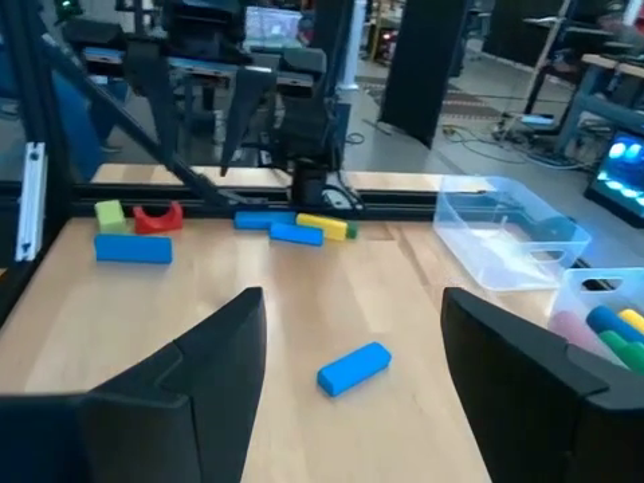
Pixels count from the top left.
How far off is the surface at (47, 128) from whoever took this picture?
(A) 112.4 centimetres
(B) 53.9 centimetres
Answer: B
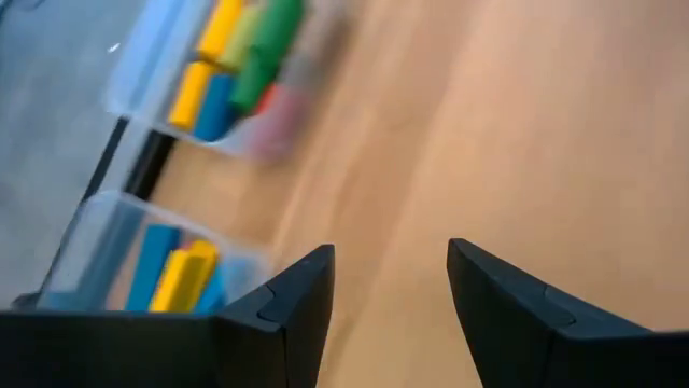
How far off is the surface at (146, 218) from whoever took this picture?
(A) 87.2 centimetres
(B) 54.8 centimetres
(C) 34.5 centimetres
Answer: C
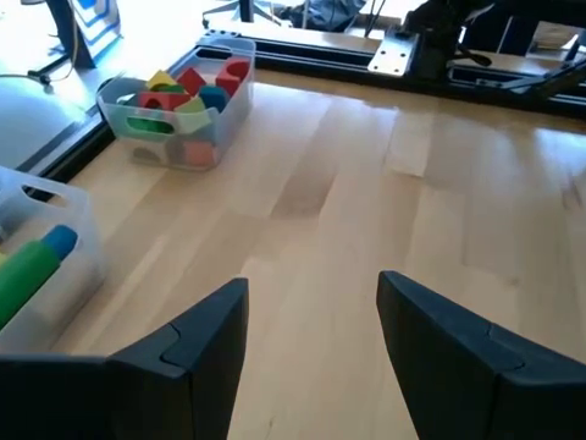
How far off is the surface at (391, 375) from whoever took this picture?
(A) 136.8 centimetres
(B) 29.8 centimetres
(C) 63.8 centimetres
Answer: B
